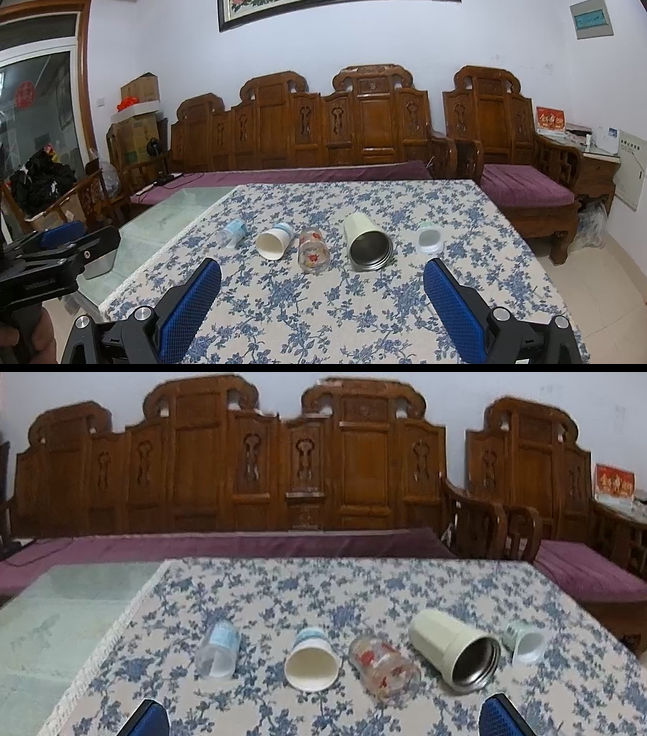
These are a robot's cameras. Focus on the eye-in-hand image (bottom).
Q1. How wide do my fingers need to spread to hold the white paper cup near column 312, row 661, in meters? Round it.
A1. 0.07 meters

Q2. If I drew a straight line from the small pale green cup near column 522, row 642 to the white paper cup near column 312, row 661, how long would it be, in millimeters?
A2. 338 millimeters

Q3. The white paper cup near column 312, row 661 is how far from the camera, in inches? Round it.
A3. 20 inches

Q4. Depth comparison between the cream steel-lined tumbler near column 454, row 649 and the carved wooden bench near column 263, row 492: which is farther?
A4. The carved wooden bench

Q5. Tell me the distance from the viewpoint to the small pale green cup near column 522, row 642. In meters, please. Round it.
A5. 0.56 meters

